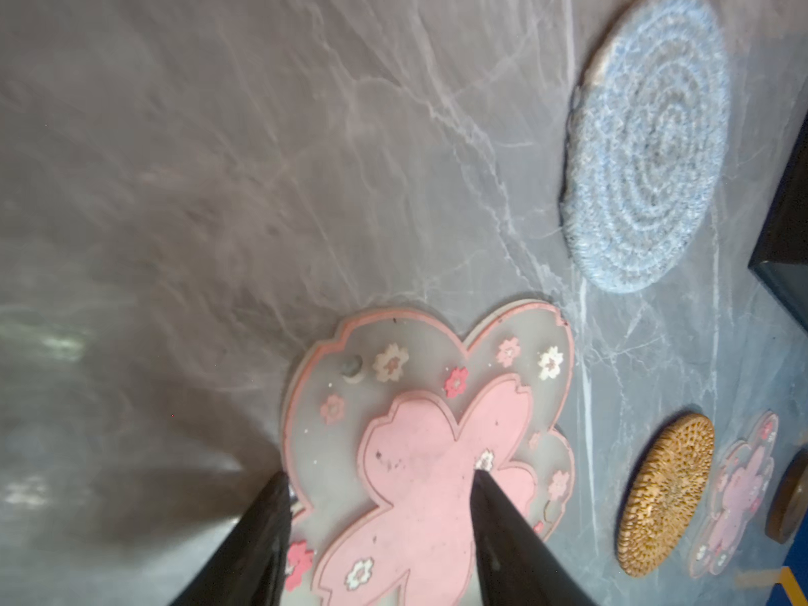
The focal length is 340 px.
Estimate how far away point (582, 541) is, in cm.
18.9
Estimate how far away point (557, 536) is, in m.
0.175
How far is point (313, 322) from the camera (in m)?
0.091
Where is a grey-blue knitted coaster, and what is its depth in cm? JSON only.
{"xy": [650, 114], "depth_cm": 13.1}
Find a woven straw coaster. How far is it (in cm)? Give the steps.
Position in the image: (673, 472)
Endpoints: (629, 574), (701, 415)
Apparent size = sqrt((701 - 629)^2 + (574 - 415)^2) = 175 px
True size ≈ 10.4 cm
Distance = focal length * true size / apparent size = 340 * 10.4 / 175 = 20.2 cm
